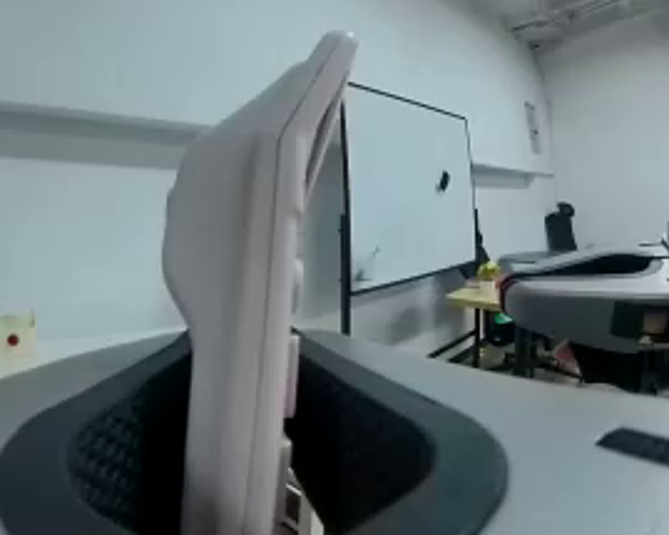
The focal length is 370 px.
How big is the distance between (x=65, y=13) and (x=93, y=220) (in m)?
0.72

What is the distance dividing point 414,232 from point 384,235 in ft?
0.80

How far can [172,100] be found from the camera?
1.10 metres

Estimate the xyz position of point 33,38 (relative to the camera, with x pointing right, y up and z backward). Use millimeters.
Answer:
(-891, 639, -734)

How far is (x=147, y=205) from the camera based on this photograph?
124.7 centimetres

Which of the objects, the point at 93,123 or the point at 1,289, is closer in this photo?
the point at 1,289

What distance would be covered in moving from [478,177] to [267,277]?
10.237 feet

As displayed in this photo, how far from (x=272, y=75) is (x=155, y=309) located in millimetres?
1053

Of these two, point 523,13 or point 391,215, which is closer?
point 391,215

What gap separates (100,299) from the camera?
117.0 cm

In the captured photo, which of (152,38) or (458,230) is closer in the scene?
(152,38)

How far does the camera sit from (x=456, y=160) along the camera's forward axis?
220.6 centimetres

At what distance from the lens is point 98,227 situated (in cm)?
112.9

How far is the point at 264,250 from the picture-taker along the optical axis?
7.3 cm

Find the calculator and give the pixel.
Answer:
(254, 299)

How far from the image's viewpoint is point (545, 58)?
4.17 metres

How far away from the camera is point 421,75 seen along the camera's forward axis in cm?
224.1

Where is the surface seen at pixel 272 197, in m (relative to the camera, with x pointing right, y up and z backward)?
(-0.012, 0.014, -0.075)
